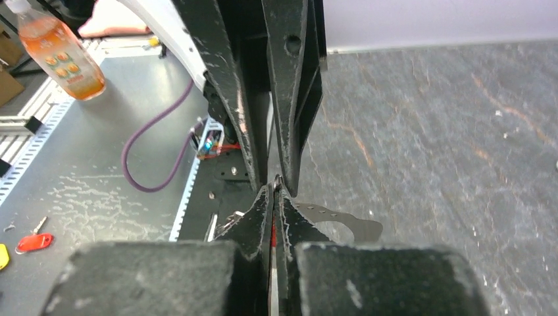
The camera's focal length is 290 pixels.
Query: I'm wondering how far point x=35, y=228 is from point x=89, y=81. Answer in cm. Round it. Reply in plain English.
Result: As the crow flies, point x=89, y=81 to point x=35, y=228 is 31 centimeters.
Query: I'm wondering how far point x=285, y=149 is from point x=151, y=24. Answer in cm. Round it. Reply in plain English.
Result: As the crow flies, point x=151, y=24 to point x=285, y=149 is 35 centimeters.
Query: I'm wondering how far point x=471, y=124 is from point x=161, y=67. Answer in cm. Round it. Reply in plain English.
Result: As the crow flies, point x=161, y=67 to point x=471, y=124 is 64 centimeters.
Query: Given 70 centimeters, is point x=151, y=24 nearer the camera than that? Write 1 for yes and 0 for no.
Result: 1
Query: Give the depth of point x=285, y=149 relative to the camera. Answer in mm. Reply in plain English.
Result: The depth of point x=285, y=149 is 149 millimeters.
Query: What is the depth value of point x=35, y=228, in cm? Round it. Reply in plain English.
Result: Relative to the camera, point x=35, y=228 sits at a depth of 46 centimeters.
